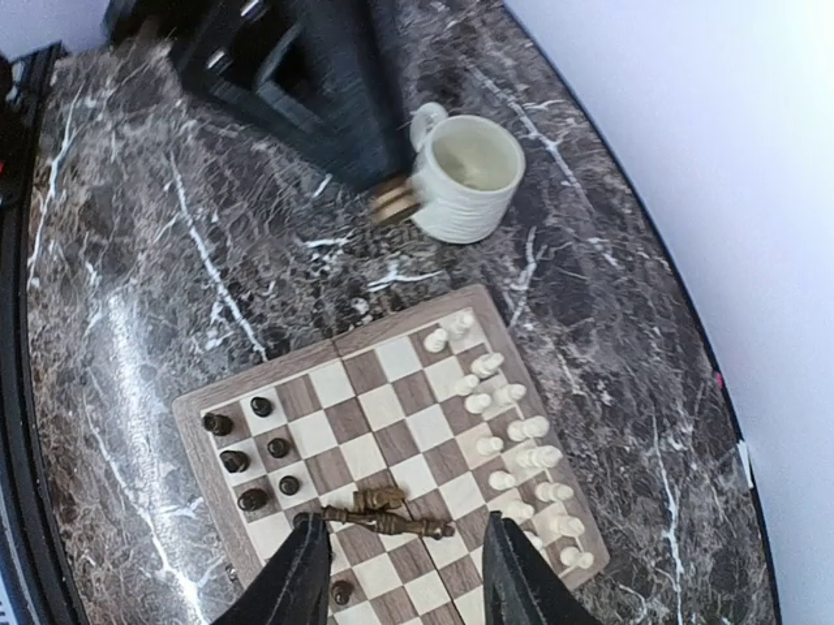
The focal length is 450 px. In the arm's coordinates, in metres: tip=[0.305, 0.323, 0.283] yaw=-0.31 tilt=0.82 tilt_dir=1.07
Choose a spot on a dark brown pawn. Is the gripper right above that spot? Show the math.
Dark brown pawn: pixel (253, 500)
Going straight down, the gripper lands at: (345, 493)
Offset right in the image ≈ -0.066 m
Offset up in the image ≈ -0.006 m
Image right, in the arm's axes = (cos(yaw), sin(yaw)) = (cos(-0.31), sin(-0.31)) = (0.952, -0.305)
Image up, in the arm's axes = (-sin(yaw), cos(yaw)) = (0.305, 0.952)
Move = offset right × image right + offset up × image up = -0.066 × (0.952, -0.305) + (-0.006) × (0.305, 0.952) = (-0.065, 0.014) m
Target = tip + move = (0.305, 0.323) + (-0.065, 0.014) = (0.240, 0.337) m
Length of the move = √((-0.065)² + 0.014²) = 0.066 m
Lined up (within 0.02 m)? 0.066 ≥ 0.02, so no
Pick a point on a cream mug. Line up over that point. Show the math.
Cream mug: pixel (459, 159)
Going straight down, the gripper lands at: (345, 493)
Offset right in the image ≈ 0.096 m
Offset up in the image ≈ 0.298 m
Image right, in the arm's axes = (cos(yaw), sin(yaw)) = (cos(-0.31), sin(-0.31)) = (0.952, -0.305)
Image up, in the arm's axes = (-sin(yaw), cos(yaw)) = (0.305, 0.952)
Move = offset right × image right + offset up × image up = 0.096 × (0.952, -0.305) + 0.298 × (0.305, 0.952) = (0.182, 0.254) m
Target = tip + move = (0.305, 0.323) + (0.182, 0.254) = (0.487, 0.577) m
Length of the move = √(0.182² + 0.254²) = 0.312 m
Already lined up (within 0.02 m)? 0.312 ≥ 0.02, so no
